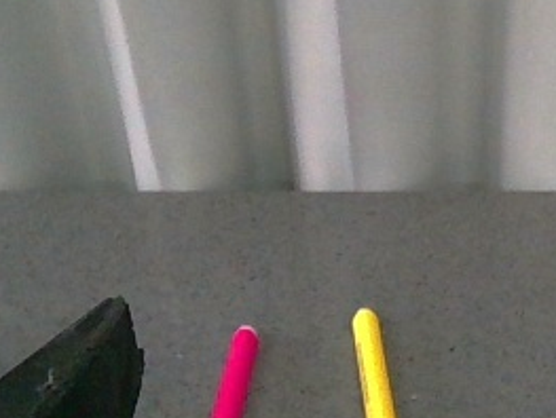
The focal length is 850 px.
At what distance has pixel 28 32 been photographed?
678 mm

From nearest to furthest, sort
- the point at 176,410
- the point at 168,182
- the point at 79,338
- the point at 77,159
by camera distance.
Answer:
the point at 79,338, the point at 176,410, the point at 168,182, the point at 77,159

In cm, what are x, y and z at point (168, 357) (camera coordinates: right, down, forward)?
(-6.4, 8.9, 53.0)

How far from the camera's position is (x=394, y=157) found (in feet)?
2.150

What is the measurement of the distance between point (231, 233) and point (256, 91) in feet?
0.399

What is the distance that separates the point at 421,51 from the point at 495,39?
0.057m

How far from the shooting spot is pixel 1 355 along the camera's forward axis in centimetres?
55.1

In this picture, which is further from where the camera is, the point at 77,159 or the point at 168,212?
the point at 77,159

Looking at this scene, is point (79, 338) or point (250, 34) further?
point (250, 34)

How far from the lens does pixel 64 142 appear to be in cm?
73.8

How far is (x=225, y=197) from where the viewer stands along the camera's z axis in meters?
0.669

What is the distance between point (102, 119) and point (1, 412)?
65.0 cm

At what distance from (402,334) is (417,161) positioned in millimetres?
190

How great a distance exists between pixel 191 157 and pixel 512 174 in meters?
0.256

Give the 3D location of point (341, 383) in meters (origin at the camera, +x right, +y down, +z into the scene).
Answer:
(0.037, 0.099, 0.492)

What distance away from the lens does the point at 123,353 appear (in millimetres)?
102

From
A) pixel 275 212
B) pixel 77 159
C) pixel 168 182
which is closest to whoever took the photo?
pixel 275 212

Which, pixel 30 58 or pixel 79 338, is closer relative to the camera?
pixel 79 338

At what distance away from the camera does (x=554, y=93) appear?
1.950 feet

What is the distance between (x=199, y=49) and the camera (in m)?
0.637

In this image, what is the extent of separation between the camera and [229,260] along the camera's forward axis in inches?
23.76

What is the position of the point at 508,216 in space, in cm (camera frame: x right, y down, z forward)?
(17.0, 0.6, 60.7)

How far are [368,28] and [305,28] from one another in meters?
0.045
